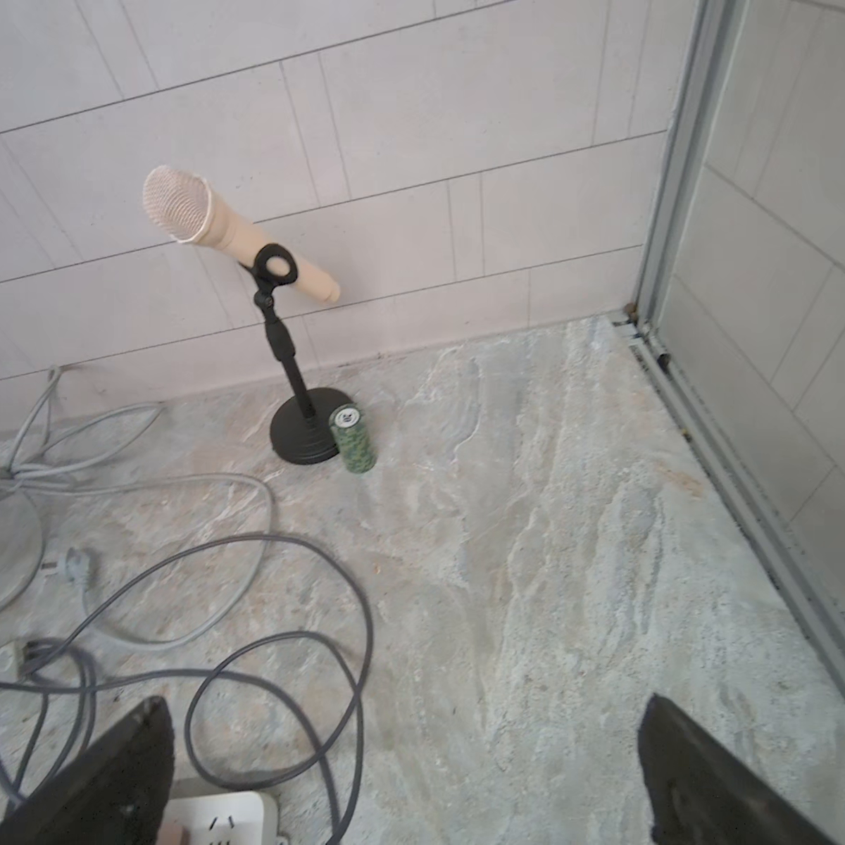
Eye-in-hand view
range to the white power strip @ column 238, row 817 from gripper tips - 330 millimetres
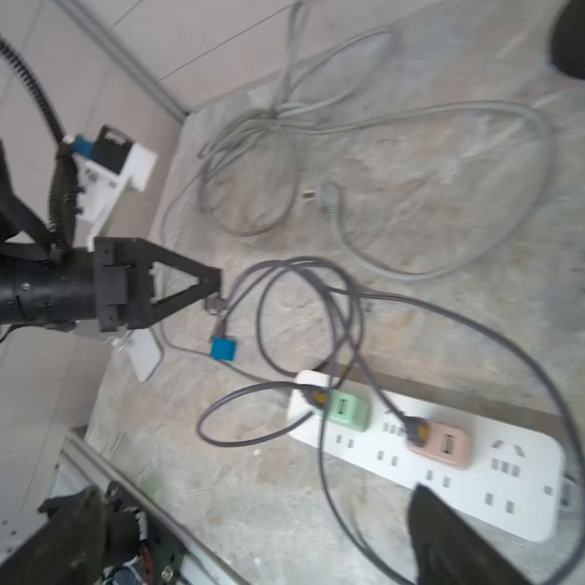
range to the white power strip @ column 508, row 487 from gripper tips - 264 millimetres
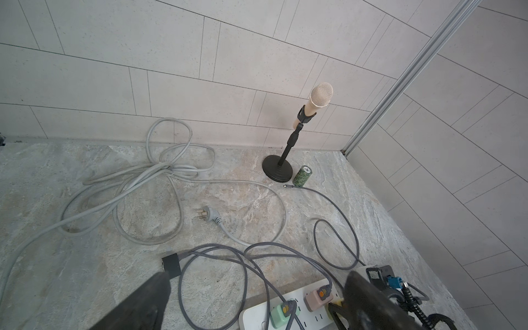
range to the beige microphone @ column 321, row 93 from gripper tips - 411 millimetres
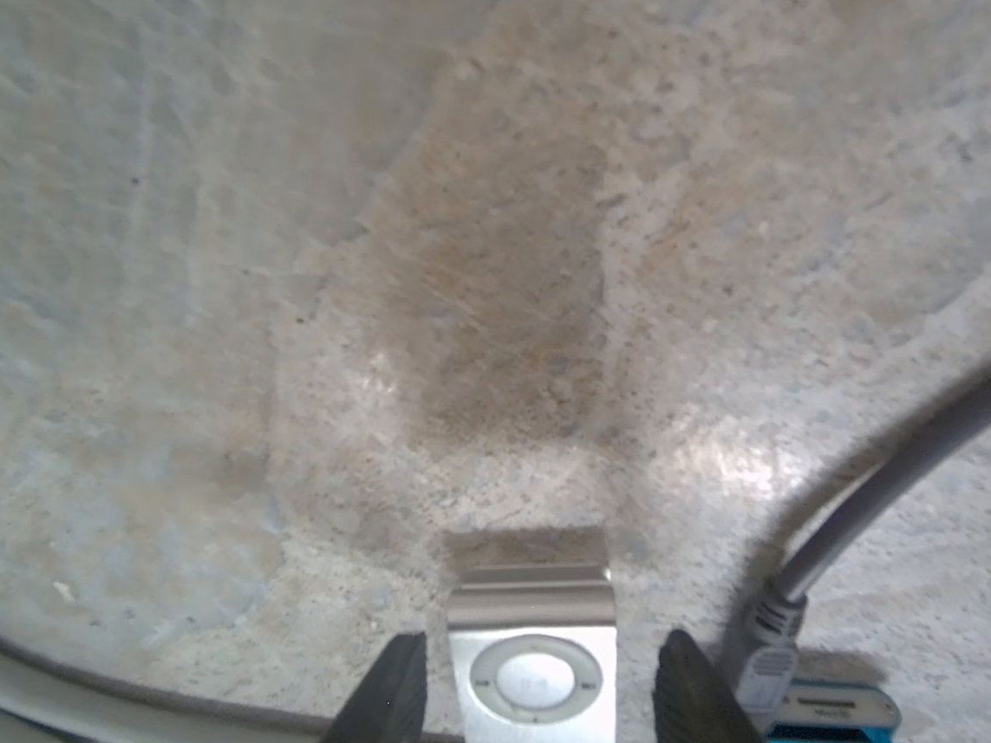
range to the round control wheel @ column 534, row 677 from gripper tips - 10 millimetres
